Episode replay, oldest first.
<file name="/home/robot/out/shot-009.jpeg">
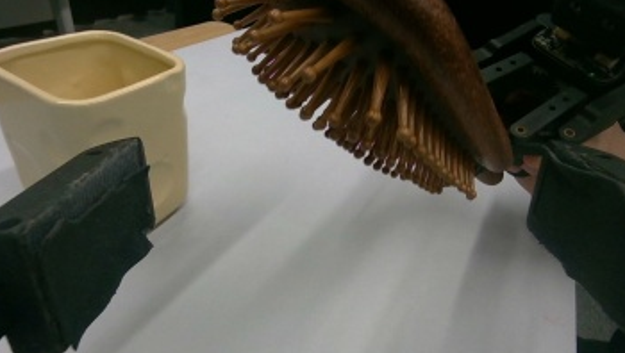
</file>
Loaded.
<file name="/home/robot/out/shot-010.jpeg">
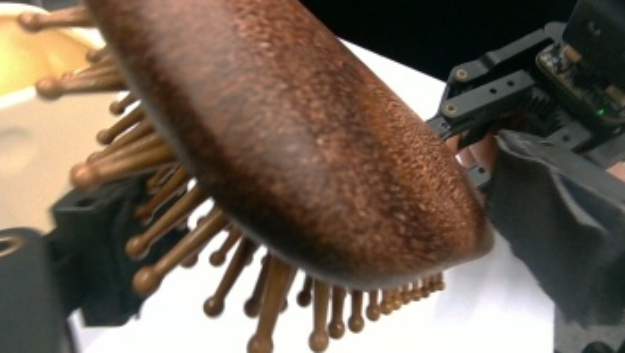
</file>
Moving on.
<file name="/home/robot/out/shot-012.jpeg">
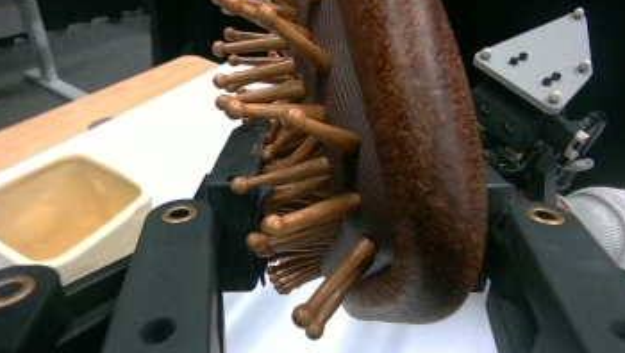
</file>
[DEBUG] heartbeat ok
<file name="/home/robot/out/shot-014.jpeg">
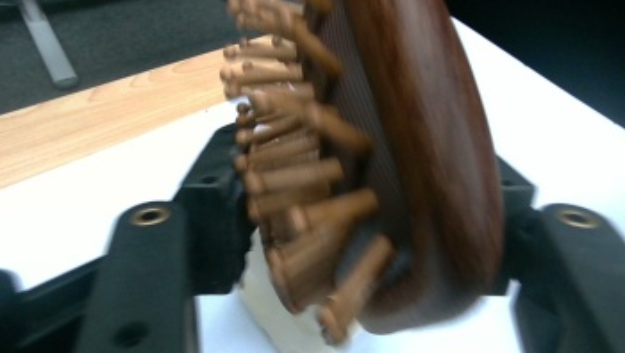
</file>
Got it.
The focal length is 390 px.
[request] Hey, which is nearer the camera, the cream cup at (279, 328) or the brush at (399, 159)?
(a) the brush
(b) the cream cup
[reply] a
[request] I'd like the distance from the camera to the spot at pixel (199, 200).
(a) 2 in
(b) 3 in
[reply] b
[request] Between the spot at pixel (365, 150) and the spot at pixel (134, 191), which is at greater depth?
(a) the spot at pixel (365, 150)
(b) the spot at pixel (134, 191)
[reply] b
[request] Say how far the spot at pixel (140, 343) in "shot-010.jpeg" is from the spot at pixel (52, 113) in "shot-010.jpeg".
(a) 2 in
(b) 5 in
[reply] b
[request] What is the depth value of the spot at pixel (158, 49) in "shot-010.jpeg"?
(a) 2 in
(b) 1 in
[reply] a
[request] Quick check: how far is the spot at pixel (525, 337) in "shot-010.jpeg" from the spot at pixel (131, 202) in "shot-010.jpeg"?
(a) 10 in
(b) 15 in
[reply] a
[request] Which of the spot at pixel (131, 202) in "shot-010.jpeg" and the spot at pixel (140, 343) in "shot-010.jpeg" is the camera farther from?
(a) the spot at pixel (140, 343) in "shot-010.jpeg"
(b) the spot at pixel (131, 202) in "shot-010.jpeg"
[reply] a
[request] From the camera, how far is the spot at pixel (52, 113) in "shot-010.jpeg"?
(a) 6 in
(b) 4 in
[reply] a
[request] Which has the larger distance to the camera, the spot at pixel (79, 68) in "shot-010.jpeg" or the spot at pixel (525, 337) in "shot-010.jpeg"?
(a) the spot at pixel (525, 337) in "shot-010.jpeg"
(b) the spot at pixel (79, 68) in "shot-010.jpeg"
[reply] a
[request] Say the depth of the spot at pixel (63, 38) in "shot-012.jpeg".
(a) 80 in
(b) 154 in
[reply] a
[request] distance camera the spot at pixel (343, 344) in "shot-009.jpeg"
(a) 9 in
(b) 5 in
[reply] a
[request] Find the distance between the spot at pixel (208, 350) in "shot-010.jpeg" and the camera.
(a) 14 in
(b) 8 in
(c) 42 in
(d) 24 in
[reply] b
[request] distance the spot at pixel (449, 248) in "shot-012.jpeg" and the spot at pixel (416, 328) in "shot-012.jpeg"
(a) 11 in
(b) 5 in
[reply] a
